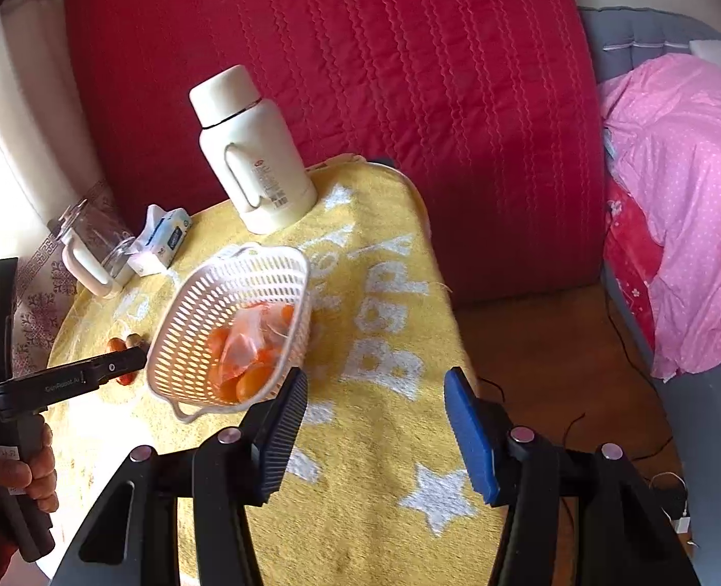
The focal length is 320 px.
**need distance the surface at (372,119) to the surface at (432,112)**
About 16.8 cm.

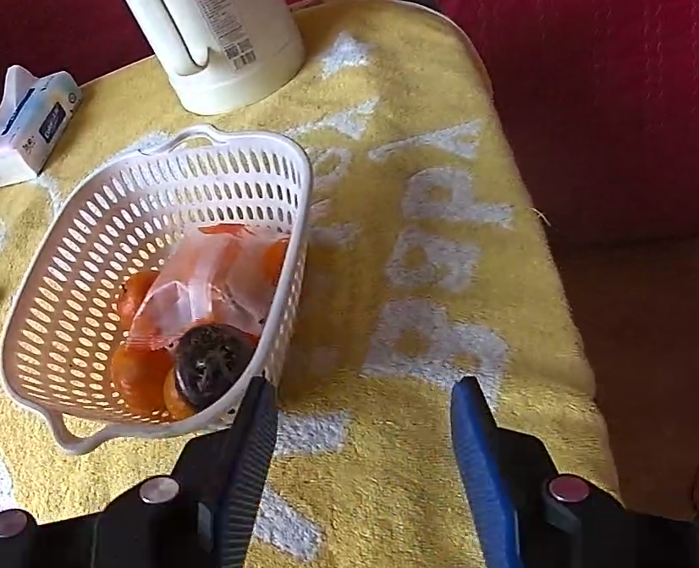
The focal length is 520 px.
**need distance the surface at (549,510) to the surface at (218,102)**
About 41.0 cm.

